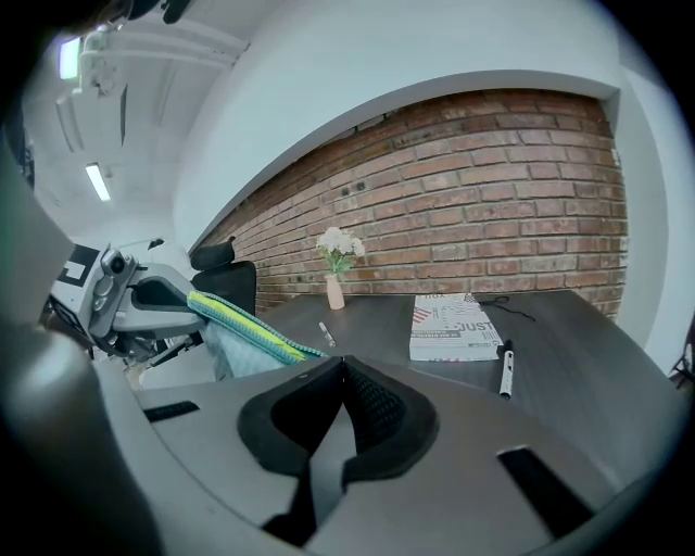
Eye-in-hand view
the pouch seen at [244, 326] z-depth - 12 centimeters.
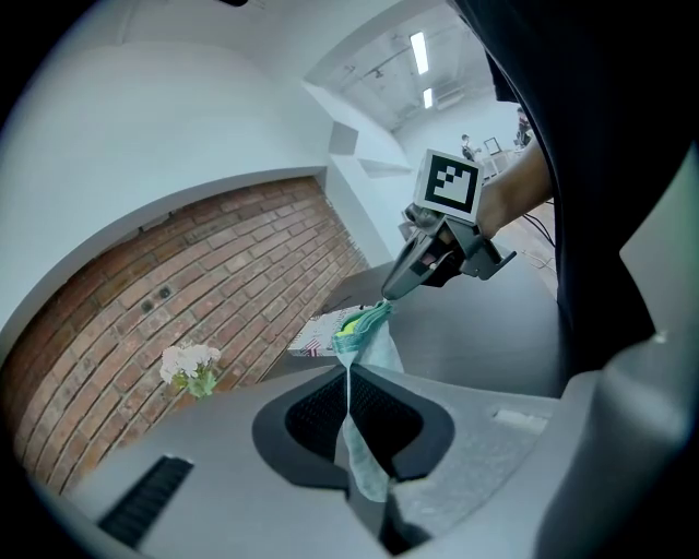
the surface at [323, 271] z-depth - 91 centimeters.
